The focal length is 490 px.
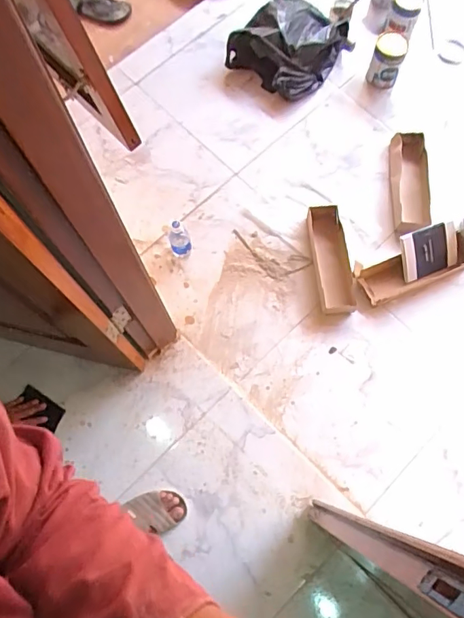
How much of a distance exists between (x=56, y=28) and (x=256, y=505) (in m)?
1.150

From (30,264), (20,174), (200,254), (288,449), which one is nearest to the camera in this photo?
(20,174)

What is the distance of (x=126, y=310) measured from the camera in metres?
1.126

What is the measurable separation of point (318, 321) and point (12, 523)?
4.123 feet

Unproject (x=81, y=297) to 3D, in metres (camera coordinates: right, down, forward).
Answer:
(-0.273, -0.020, 0.906)

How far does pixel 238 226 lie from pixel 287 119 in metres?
0.452

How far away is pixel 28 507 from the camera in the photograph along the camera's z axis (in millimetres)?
270

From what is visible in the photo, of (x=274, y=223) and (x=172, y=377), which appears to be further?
(x=274, y=223)

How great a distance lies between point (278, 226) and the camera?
1.590 metres

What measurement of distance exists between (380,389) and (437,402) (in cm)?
17.8

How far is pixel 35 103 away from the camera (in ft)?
2.011

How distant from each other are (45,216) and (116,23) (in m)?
2.002

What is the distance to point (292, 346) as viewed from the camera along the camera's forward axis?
1.446 metres

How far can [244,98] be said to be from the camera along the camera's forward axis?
1.802m

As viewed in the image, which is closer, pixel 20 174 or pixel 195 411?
pixel 20 174

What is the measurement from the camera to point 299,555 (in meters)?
1.249

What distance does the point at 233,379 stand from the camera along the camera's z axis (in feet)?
4.695

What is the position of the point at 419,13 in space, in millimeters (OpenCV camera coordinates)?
(658, -1032, 1748)

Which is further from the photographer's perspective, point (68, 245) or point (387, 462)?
point (387, 462)

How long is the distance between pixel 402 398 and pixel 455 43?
1297 mm

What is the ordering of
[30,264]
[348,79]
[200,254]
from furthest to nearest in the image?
[348,79] → [200,254] → [30,264]

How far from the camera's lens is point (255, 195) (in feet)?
5.388

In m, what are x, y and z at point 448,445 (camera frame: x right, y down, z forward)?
(0.634, 0.400, 1.380)
